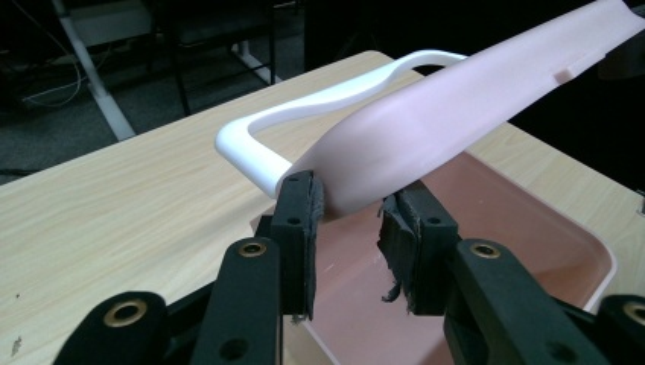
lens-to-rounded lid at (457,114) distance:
89 millimeters
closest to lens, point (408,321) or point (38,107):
Point (408,321)
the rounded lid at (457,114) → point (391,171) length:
26 millimeters
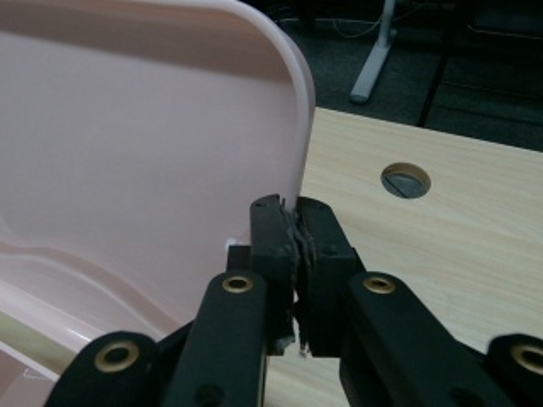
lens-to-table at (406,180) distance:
404 millimeters
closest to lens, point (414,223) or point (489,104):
Point (414,223)
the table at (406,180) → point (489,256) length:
111 millimeters
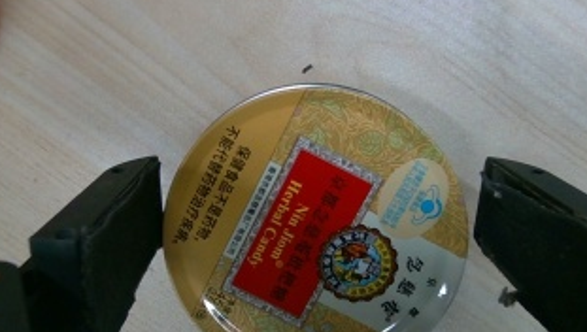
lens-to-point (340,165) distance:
90 millimeters
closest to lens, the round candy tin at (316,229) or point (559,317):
Point (559,317)
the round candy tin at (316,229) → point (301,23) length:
55 millimeters
